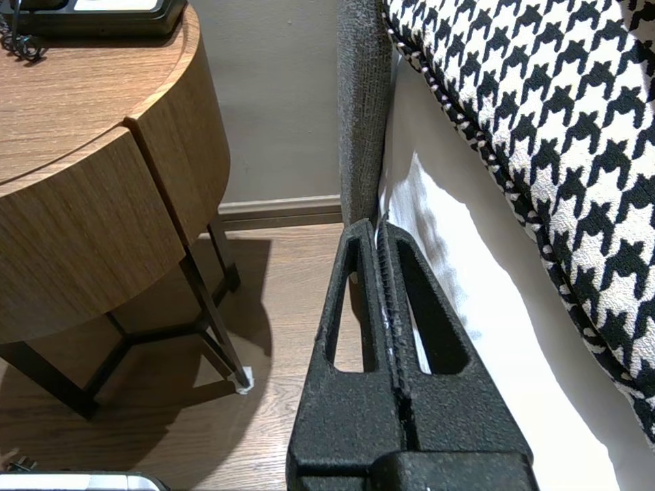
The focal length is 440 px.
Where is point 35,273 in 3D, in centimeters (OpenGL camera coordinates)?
(-23.2, -2.2, -34.3)

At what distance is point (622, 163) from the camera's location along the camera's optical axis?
19.9 cm

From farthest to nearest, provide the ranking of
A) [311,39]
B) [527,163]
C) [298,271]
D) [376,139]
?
[298,271]
[311,39]
[376,139]
[527,163]

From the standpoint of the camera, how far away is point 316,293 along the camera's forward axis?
0.957 m

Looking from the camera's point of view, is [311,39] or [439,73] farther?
[311,39]

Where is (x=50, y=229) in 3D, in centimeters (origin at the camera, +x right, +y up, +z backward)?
(-21.0, 1.2, -32.7)

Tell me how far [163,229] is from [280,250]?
2.090 feet

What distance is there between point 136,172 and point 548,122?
30.5cm

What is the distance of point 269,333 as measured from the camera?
899 mm

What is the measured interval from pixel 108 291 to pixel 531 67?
0.384 meters

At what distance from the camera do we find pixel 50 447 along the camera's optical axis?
0.758 m

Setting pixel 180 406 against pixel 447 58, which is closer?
pixel 447 58

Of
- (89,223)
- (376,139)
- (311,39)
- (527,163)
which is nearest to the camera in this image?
(527,163)

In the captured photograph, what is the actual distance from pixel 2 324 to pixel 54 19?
0.939 ft

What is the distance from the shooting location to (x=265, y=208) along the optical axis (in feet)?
3.342

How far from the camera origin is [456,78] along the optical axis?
297 millimetres

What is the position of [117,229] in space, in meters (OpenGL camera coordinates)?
(-0.179, 0.014, -0.369)

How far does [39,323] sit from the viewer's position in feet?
1.255

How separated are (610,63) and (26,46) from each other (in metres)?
0.483

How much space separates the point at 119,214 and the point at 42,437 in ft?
2.111

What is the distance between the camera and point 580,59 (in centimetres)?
22.7

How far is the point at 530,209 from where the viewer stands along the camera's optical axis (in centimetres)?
24.8

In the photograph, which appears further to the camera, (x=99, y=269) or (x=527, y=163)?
(x=99, y=269)
